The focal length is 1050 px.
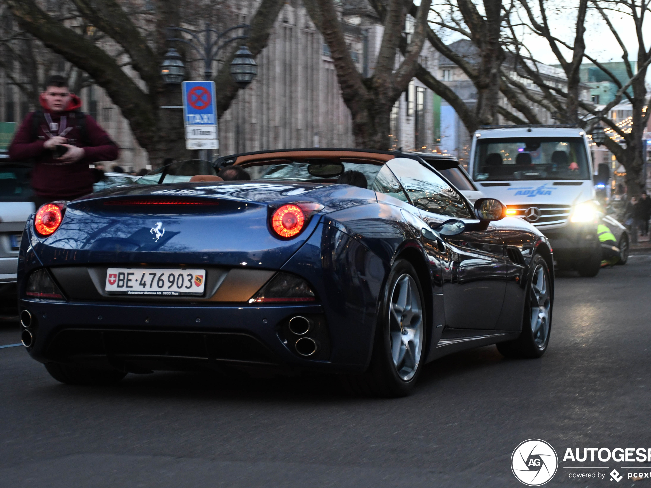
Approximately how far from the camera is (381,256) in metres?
5.00

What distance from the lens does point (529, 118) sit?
3934cm

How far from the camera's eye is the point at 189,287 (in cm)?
473

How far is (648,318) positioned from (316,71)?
2585 inches

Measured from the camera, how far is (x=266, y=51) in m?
66.4

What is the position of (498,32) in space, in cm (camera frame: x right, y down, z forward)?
(459, -563, 2805)

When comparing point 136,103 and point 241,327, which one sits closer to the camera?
point 241,327

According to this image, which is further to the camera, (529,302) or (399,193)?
(529,302)

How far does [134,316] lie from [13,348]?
3.21 metres

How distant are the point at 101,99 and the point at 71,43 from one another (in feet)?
127

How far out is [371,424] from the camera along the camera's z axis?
4623mm

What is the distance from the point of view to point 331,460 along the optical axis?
3951mm

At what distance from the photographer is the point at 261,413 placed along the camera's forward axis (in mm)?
4854

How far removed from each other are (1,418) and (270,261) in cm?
141

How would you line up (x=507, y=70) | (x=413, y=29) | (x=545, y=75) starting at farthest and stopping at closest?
(x=545, y=75), (x=507, y=70), (x=413, y=29)

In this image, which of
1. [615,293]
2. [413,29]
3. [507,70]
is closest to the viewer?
[615,293]

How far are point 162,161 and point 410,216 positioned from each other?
493 inches

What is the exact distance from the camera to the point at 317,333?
4750 mm

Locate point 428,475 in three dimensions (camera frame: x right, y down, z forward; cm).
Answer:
(37, 82, 374)

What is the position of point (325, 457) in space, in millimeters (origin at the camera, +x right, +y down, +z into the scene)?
(-1, 809, 3996)

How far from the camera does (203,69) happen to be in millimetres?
44965

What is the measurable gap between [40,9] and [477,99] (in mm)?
15858

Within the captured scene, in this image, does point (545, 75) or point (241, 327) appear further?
point (545, 75)
